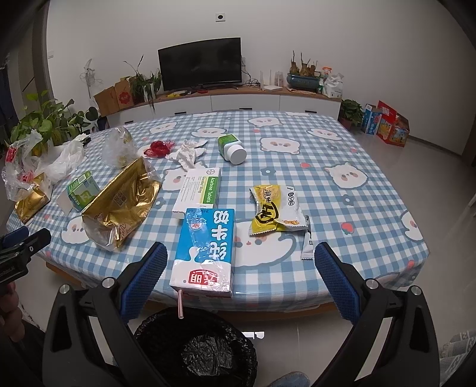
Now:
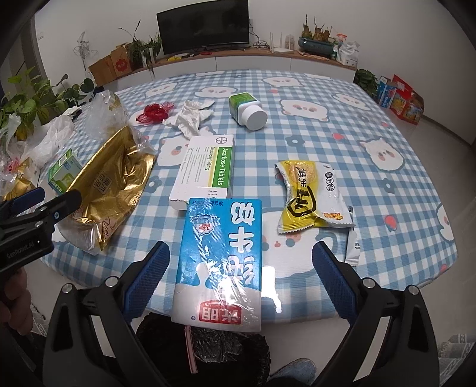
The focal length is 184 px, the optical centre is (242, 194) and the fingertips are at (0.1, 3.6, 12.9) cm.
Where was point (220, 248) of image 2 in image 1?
[205, 238]
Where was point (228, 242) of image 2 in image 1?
[210, 234]
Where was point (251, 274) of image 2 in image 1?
[224, 252]
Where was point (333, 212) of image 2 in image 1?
[291, 220]
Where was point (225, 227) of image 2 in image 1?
[209, 225]
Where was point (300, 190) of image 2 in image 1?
[265, 204]
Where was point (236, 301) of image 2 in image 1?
[214, 270]
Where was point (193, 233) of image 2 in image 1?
[188, 229]
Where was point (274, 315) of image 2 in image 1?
[245, 291]
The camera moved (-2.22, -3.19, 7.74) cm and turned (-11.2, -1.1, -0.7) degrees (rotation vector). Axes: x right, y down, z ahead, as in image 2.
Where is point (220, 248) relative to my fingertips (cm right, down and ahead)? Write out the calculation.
In image 1: (205, 238)
Lens distortion: small
Without the rotation = (205, 238) rotated by (11.2, 1.1, 0.7) degrees = (209, 201)
Parallax in y = 201 - 248 = -47 px
Pixels from centre = 201 - 194 = 7 px
Depth = (focal length * move down - pixels from centre * move ahead) / parallax = (184 * (-3.19) - 7 * 7.74) / (-47) = (-586.96 - 54.18) / (-47) = -641.14 / (-47) = 13.6 cm
Right of the camera: about -1.7 cm
Down from the camera: about 4.2 cm
Offset = (right, down, depth) - fingertips = (-1.7, 4.2, 13.6) - (0.1, 3.6, 12.9) = (-1.8, 0.6, 0.7) cm
Between the fingers? maybe
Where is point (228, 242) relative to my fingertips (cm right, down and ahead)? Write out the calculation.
In image 1: (210, 234)
Lens distortion: small
Without the rotation = (210, 234) rotated by (11.2, 1.1, 0.7) degrees = (214, 197)
Parallax in y = 197 - 242 = -45 px
Pixels from centre = 197 - 194 = 3 px
Depth = (focal length * move down - pixels from centre * move ahead) / parallax = (184 * (-3.19) - 3 * 7.74) / (-45) = (-586.96 - 23.22) / (-45) = -610.18 / (-45) = 13.6 cm
Right of the camera: about -1.1 cm
Down from the camera: about 3.7 cm
Offset = (right, down, depth) - fingertips = (-1.1, 3.7, 13.6) - (0.1, 3.6, 12.9) = (-1.2, 0.1, 0.7) cm
Between the fingers? maybe
